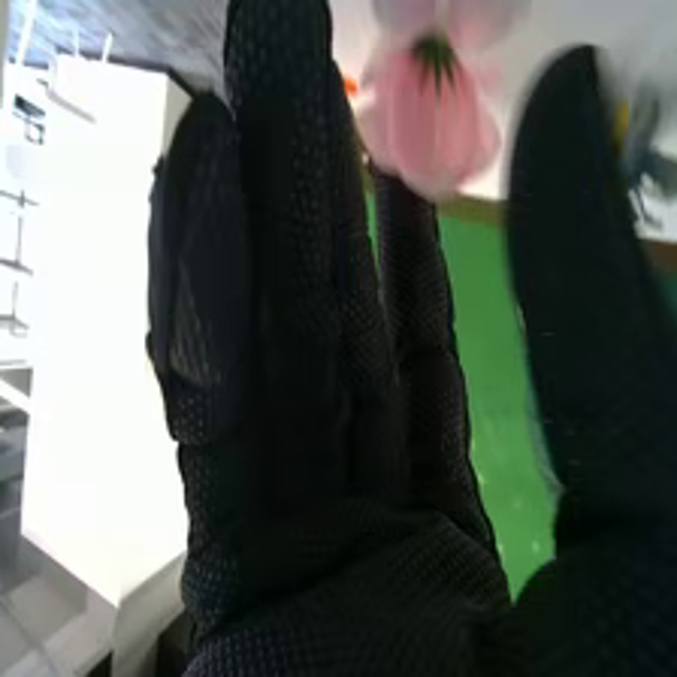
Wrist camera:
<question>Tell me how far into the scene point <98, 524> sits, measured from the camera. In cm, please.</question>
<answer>225.8 cm</answer>
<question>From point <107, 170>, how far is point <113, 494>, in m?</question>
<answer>1.195 m</answer>
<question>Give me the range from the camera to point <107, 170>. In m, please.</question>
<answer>2.188 m</answer>
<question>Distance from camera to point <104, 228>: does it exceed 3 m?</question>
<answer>No</answer>
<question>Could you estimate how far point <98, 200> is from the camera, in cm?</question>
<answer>219.4 cm</answer>
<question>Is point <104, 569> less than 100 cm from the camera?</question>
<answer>No</answer>
